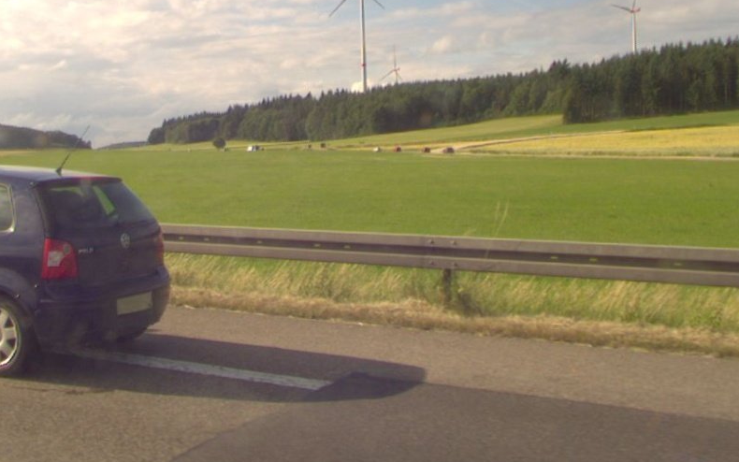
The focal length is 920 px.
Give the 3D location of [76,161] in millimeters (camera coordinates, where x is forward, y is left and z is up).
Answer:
(6732, 2235, 497)

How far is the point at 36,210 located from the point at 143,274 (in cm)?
101

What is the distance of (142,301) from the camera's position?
6558 mm

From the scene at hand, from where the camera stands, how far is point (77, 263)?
20.1 ft

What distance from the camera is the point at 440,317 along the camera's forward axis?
8806 millimetres

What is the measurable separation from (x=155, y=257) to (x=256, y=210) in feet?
145

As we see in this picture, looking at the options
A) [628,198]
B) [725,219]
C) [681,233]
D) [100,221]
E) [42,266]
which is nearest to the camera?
[42,266]

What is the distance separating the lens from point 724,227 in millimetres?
38563

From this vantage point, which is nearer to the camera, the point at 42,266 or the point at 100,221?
the point at 42,266

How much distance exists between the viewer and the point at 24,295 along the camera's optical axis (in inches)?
237

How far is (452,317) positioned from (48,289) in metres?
4.03

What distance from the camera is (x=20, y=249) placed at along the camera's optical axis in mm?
6037

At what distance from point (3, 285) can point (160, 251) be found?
1235 mm

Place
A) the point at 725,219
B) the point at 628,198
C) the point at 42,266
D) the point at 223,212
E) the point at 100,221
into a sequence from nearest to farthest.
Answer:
the point at 42,266, the point at 100,221, the point at 725,219, the point at 223,212, the point at 628,198

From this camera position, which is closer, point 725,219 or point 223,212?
point 725,219

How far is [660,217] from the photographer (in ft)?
144

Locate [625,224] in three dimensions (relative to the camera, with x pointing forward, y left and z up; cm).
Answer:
(4034, -1023, 35)

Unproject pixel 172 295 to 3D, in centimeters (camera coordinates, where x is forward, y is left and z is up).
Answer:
(702, 153, -48)

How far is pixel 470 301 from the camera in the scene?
355 inches

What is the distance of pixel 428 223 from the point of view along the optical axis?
4171cm

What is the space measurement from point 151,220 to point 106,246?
0.75m

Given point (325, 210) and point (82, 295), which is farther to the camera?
point (325, 210)

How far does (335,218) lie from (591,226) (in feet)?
37.2
